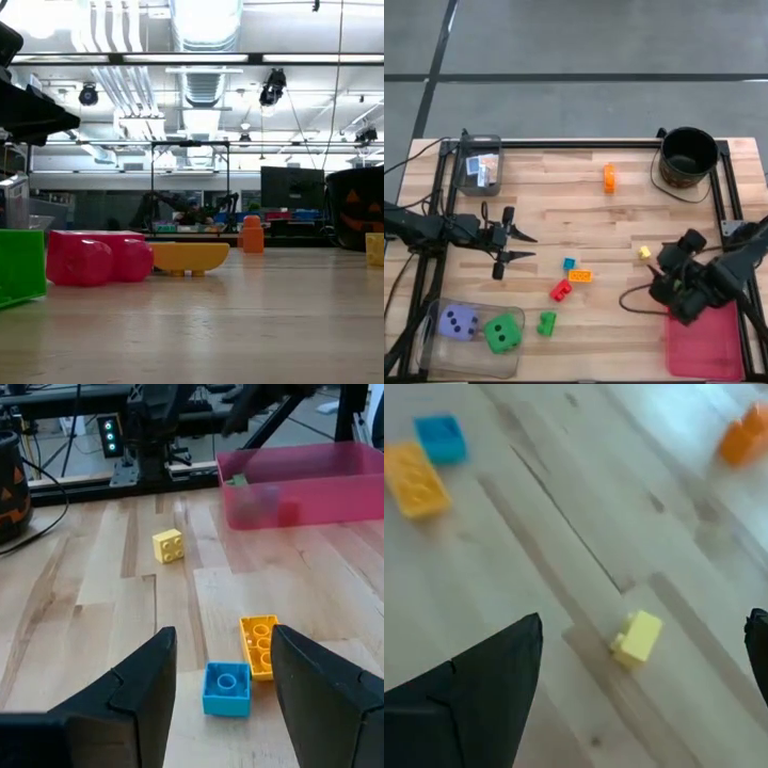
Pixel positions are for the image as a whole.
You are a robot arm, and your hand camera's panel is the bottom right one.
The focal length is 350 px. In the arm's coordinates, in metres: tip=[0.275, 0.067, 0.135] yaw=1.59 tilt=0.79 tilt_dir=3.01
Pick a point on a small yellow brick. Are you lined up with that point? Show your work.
Small yellow brick: pixel (637, 638)
Where the gripper would land if it went straight down: (600, 686)
Gap right in the image ≈ 0.022 m
Gap up in the image ≈ 0.030 m
Image right, in the arm's axes = (cos(yaw), sin(yaw)) = (cos(1.59), sin(1.59)) = (-0.019, 1.000)
Image up, in the arm's axes = (-sin(yaw), cos(yaw)) = (-1.000, -0.019)
Move = gap right × image right + gap up × image up = 0.022 × (-0.019, 1.000) + 0.030 × (-1.000, -0.019) = (-0.030, 0.021) m
Goal = tip + move = (0.275, 0.067) + (-0.030, 0.021) = (0.245, 0.088) m
Length of the move = √((-0.030)² + 0.021²) = 0.037 m
Lined up (within 0.02 m)? 0.037 ≥ 0.02, so no
